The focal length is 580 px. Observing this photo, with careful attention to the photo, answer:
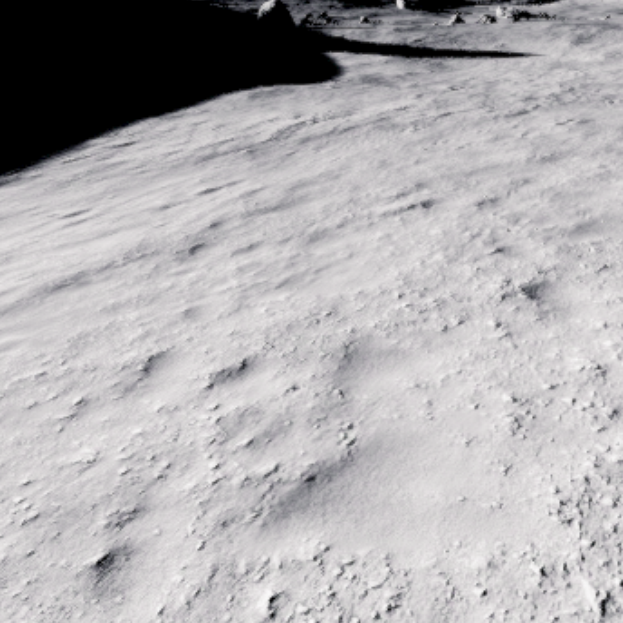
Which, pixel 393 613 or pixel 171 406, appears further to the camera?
pixel 171 406

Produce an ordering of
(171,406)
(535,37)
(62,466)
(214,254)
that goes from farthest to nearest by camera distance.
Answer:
(535,37), (214,254), (171,406), (62,466)

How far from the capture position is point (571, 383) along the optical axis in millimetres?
4747

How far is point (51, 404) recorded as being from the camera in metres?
5.91

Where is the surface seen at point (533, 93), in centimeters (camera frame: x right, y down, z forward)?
(905, -896, 2250)

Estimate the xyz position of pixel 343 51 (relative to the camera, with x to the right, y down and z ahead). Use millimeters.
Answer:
(2954, -24102, 50337)

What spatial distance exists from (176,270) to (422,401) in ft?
18.3

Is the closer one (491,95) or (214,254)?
(214,254)

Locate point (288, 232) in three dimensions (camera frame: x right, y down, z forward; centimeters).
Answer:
(-39, -144, 1008)

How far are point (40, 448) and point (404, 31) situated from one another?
61224 millimetres

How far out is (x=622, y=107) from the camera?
16.4 metres

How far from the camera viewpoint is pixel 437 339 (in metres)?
5.77

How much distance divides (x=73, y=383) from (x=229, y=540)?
321cm

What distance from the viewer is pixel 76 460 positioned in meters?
4.94

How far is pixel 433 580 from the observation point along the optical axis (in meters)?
3.32

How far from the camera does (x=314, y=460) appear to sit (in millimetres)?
4421

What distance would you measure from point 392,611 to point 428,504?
2.53ft

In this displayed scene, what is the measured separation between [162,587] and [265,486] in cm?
92

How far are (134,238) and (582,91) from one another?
18672mm

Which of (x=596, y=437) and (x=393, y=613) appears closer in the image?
(x=393, y=613)

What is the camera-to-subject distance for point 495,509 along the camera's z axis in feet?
12.1

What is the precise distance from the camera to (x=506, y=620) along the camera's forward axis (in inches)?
120

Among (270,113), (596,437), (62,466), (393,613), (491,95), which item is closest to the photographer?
(393,613)
